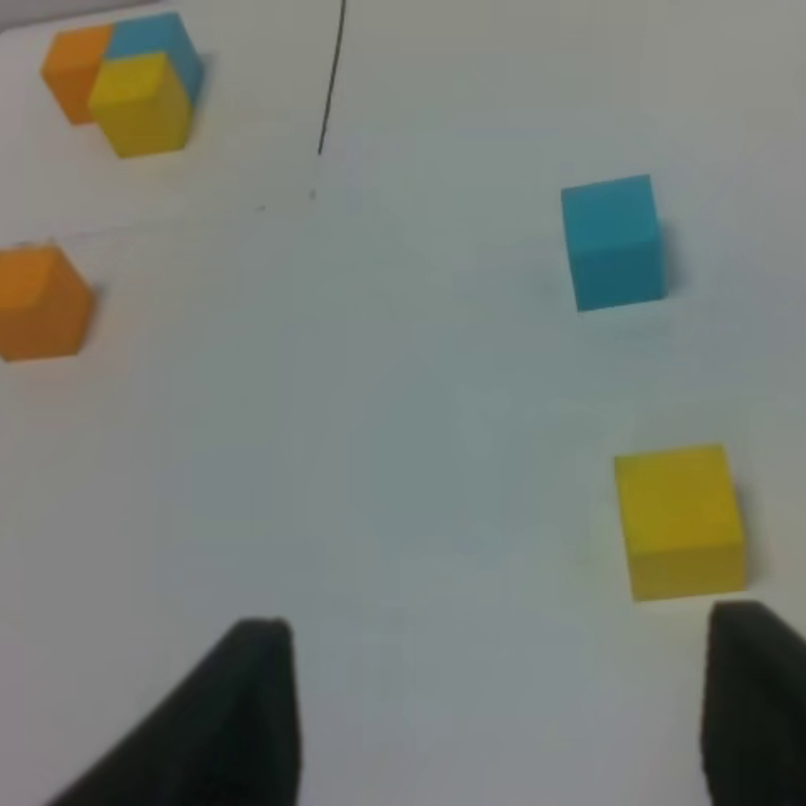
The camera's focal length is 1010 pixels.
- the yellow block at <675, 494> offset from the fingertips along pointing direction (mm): 222
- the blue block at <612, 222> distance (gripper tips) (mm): 342
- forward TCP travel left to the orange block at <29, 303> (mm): 361
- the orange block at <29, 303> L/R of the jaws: left
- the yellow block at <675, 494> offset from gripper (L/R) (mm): right: 77
